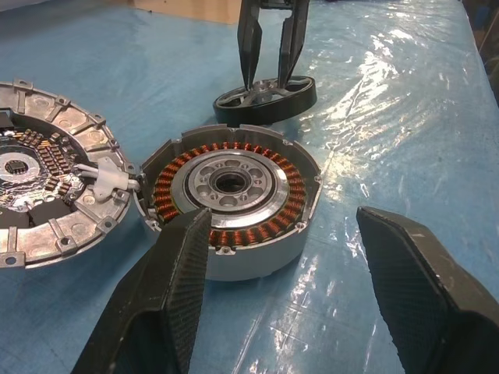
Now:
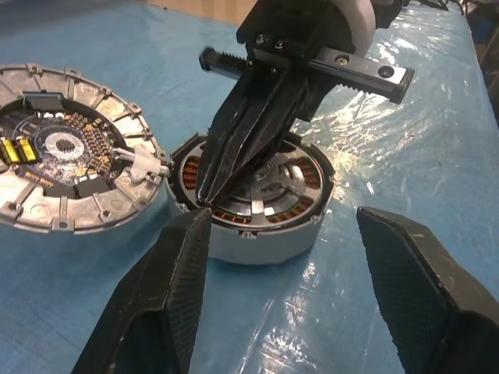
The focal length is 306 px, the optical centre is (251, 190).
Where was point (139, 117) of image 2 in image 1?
[103, 127]
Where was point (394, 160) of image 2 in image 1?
[391, 158]
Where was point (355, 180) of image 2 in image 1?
[349, 182]
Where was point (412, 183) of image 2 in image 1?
[410, 182]
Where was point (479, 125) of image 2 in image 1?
[482, 114]
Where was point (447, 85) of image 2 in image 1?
[445, 74]
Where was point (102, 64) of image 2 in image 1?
[83, 72]
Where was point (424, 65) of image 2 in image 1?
[420, 54]
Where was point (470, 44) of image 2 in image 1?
[468, 29]
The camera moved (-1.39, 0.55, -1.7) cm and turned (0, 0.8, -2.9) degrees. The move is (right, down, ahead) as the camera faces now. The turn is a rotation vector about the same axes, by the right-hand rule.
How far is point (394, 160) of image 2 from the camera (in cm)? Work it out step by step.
Match in image 1: (391, 158)
Lens distortion: small
Without the rotation = (391, 158) rotated by (0, -0.8, 2.9) degrees = (387, 165)
Disparity in x = 387 - 394 = -7 px, too small to triangulate
Estimated depth: about 25.0 cm
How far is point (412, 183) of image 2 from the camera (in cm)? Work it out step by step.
Match in image 1: (410, 182)
Lens distortion: small
Without the rotation = (410, 182) rotated by (0, -0.8, 2.9) degrees = (405, 190)
Disparity in x = 405 - 412 = -7 px, too small to triangulate
Estimated depth: about 22.9 cm
